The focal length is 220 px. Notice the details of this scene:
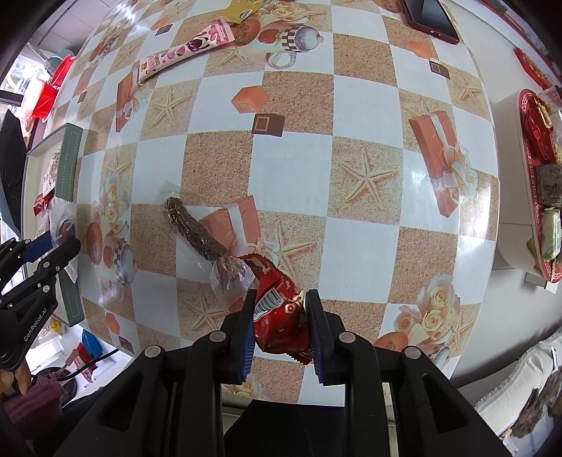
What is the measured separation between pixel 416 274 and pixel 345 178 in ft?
0.33

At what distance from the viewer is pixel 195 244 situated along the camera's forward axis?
6.40 inches

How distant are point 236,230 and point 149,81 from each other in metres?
0.21

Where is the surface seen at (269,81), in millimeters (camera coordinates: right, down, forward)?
(-12, -139, 154)

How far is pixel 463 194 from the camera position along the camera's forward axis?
0.477 ft

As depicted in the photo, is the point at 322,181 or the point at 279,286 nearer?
the point at 279,286

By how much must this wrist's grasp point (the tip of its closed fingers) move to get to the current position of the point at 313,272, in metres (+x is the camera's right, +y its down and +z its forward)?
(0.022, -0.011, 0.039)

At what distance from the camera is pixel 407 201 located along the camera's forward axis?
15.4 centimetres

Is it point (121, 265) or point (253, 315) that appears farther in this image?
point (121, 265)

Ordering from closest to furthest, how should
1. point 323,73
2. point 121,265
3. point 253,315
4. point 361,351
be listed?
1. point 361,351
2. point 253,315
3. point 323,73
4. point 121,265

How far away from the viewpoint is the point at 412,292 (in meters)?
0.16

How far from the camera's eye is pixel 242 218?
169 millimetres

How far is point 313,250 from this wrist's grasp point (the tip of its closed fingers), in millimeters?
52

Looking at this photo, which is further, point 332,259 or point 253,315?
point 332,259

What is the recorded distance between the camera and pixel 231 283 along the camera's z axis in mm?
165

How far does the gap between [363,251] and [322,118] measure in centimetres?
11.2

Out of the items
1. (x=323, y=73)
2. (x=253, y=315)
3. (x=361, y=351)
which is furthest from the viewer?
(x=323, y=73)

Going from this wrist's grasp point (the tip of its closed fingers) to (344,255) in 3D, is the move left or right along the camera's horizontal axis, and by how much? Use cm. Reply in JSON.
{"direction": "right", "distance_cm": 4.6}

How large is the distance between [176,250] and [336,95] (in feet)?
0.64

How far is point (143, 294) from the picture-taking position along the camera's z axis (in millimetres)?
186

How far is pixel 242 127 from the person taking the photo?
160 millimetres

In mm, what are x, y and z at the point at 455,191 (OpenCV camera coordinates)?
(156, -44, 147)

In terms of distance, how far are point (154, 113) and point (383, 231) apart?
246 mm

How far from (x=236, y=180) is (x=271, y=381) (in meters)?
0.19

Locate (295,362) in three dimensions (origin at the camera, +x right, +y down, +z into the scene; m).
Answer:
(0.011, 0.114, 0.177)

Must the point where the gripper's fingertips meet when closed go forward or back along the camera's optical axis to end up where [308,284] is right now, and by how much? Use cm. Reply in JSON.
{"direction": "forward", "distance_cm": 4.1}

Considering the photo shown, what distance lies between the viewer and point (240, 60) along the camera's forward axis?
0.503ft
